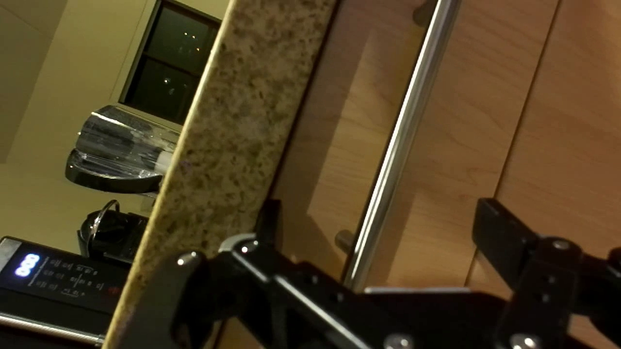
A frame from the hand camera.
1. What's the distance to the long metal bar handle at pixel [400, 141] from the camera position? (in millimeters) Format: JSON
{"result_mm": 160}
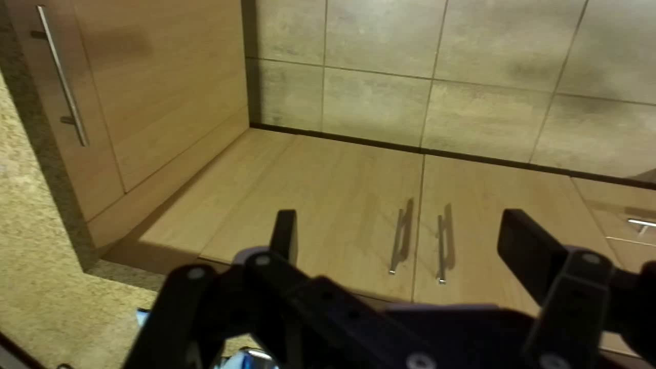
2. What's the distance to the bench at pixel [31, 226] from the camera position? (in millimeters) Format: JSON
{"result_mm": 605}
